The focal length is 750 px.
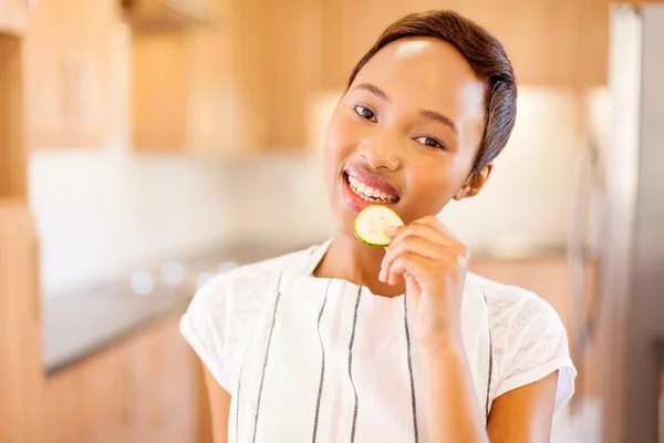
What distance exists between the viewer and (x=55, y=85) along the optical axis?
5.77ft

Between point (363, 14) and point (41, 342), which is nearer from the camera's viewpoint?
point (41, 342)

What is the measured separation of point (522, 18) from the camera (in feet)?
11.9

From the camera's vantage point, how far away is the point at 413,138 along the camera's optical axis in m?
0.82

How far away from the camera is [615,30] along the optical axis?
1.88m

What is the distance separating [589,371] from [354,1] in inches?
81.4

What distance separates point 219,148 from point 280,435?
7.94 feet

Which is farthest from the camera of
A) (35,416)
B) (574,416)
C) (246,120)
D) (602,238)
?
(246,120)

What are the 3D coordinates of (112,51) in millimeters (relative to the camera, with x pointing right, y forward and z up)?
(-602, 2051, 465)

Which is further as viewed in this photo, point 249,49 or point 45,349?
point 249,49

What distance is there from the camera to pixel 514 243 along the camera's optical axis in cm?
391

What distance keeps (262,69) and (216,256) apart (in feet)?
3.16

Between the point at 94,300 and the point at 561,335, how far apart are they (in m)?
1.84

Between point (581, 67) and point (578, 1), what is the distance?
1.04ft

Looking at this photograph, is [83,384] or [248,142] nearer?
[83,384]

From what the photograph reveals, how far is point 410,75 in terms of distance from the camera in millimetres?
814

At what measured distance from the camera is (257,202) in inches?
167

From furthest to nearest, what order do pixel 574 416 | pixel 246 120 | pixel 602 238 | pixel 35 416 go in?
1. pixel 246 120
2. pixel 574 416
3. pixel 602 238
4. pixel 35 416

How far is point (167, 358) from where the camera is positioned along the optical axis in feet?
7.50

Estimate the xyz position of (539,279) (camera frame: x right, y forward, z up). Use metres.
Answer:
(0.96, 3.46, -0.27)

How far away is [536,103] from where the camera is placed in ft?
12.6

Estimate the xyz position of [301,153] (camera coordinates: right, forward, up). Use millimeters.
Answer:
(-155, 3822, 347)

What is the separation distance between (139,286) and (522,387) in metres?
2.01
